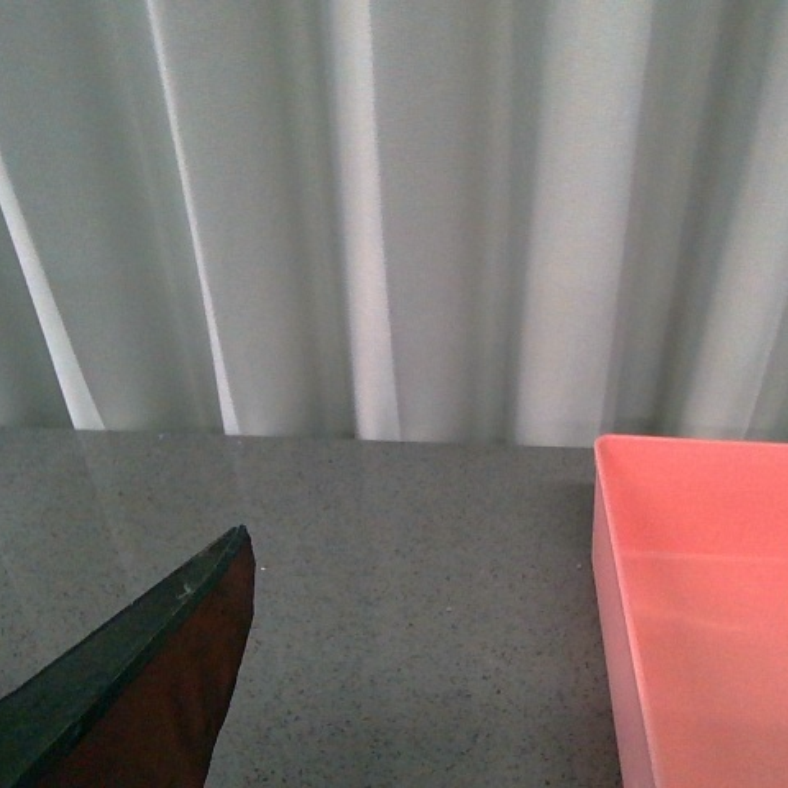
Estimate the left/right move needed to align the gripper with the pink bin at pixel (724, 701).
[a] 0.158 m to the left [b] 0.158 m to the right
Answer: b
Tell me whether the jaws would still fall short of the pink bin once pushed 0.08 m along their axis.
[a] No [b] Yes
Answer: b
